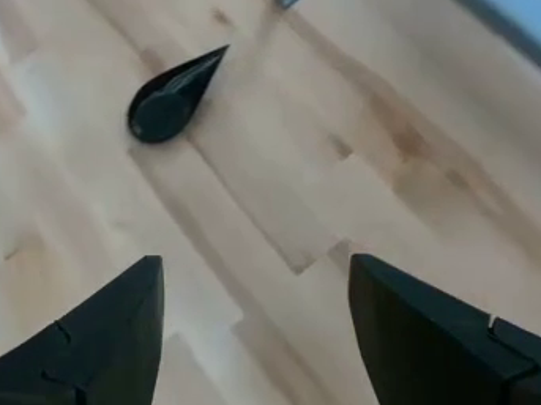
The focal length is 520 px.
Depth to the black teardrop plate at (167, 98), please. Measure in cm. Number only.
39.0
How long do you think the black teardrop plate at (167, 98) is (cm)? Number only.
9.6
